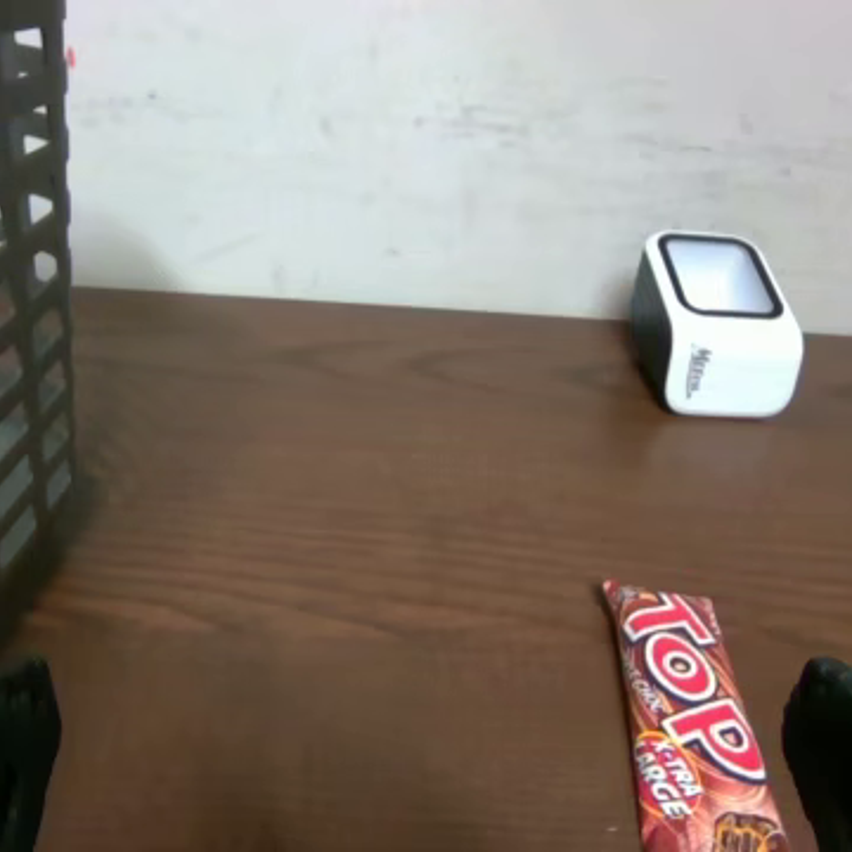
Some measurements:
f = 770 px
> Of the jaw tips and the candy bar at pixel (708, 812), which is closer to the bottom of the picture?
The candy bar at pixel (708, 812)
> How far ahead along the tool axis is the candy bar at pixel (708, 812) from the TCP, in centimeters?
Roughly 9.9 centimeters
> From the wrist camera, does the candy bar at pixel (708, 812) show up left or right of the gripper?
Right
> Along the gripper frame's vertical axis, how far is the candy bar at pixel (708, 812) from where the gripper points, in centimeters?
Down by 15.1 centimeters
